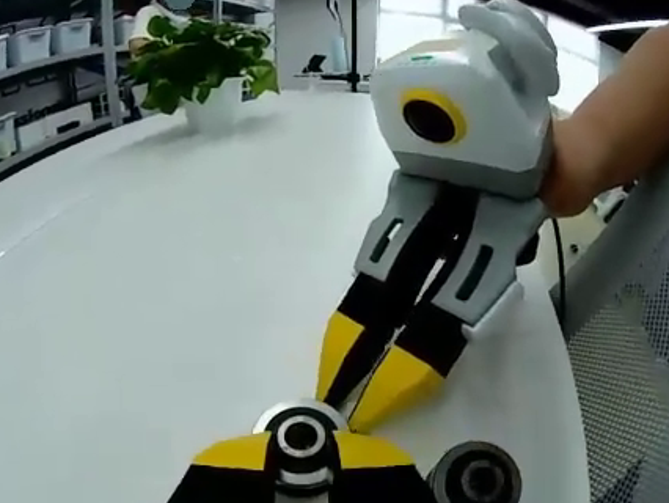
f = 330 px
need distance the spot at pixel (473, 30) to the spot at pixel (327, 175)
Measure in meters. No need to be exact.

approximately 0.33 metres

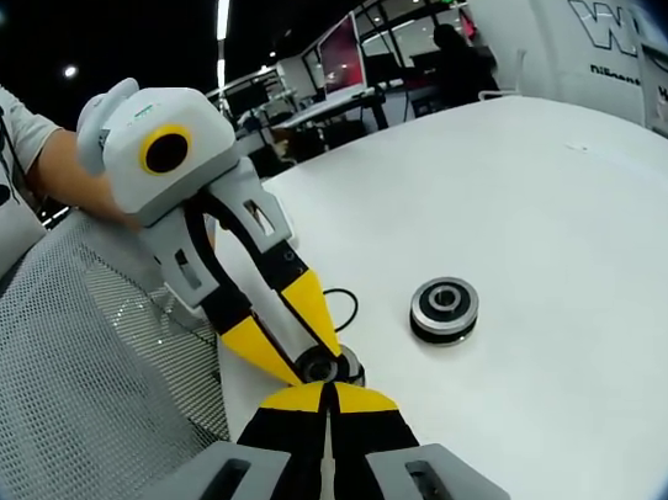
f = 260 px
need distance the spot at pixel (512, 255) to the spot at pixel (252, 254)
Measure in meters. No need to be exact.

approximately 0.19 metres

